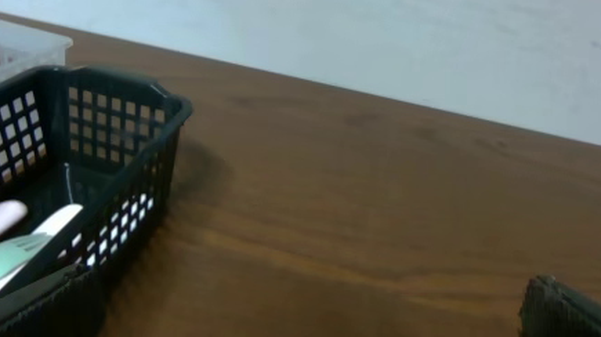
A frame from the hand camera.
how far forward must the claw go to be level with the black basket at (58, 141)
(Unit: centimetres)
~25.4 cm

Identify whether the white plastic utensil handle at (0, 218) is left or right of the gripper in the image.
left

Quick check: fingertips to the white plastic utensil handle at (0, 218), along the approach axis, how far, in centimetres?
~18.0 cm

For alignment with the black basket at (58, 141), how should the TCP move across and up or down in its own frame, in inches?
8.0 in left; 3.1 in down

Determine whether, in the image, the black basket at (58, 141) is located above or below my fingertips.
above

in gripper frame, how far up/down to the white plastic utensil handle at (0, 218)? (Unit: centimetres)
10.2 cm down

